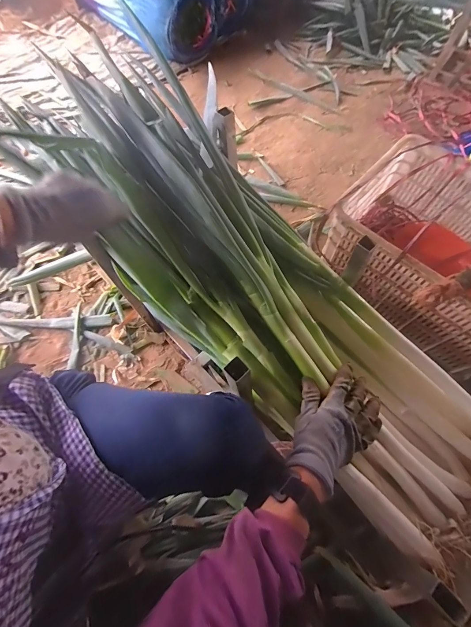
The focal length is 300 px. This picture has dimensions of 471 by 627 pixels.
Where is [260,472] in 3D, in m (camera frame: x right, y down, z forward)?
(0.036, 0.206, 0.405)

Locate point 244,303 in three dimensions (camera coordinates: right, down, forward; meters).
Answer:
(0.018, -0.018, 0.474)

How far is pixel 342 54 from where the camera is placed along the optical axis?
1.340 metres

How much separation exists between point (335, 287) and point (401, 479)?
306 mm

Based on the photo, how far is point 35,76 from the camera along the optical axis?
1.309 meters

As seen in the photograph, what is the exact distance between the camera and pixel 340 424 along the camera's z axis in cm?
39.8

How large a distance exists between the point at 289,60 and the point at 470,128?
850 millimetres

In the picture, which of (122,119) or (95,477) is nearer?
(95,477)

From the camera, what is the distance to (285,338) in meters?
0.448

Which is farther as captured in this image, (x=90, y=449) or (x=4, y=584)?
(x=90, y=449)

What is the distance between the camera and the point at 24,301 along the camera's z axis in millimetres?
936

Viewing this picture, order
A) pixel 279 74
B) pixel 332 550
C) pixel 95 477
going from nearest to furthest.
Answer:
pixel 95 477 → pixel 332 550 → pixel 279 74

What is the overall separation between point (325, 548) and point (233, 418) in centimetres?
43.9

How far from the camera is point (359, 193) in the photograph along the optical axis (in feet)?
2.320

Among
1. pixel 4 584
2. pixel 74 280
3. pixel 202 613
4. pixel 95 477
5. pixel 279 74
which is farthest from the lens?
pixel 279 74

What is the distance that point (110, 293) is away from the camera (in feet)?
3.047

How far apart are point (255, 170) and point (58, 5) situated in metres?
1.245

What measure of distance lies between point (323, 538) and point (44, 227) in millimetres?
741

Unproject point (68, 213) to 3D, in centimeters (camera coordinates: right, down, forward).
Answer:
(-19.0, -11.7, 35.9)

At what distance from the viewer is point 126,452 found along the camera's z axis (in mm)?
383

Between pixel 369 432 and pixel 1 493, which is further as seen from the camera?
pixel 369 432

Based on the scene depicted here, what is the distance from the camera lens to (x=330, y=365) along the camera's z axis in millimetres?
460

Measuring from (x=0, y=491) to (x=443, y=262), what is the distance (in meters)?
0.929
